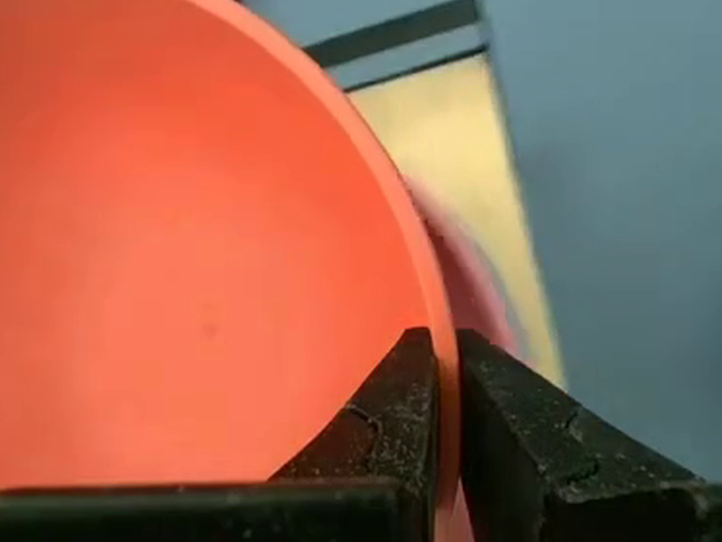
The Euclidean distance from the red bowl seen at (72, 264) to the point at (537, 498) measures 0.133 meters.
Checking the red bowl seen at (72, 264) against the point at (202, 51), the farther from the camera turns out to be the red bowl seen at (72, 264).
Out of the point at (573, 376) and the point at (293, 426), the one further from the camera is the point at (573, 376).
